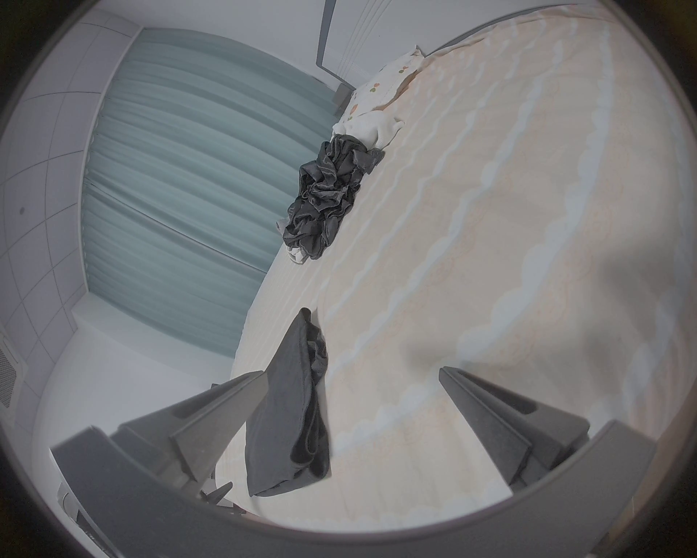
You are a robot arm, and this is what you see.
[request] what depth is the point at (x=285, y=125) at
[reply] About 116.0 cm
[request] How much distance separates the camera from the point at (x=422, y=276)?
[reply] About 15.2 cm
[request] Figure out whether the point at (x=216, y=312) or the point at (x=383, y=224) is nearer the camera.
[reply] The point at (x=383, y=224)
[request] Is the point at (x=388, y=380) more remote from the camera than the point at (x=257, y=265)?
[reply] No
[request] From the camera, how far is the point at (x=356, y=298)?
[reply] About 22.4 cm
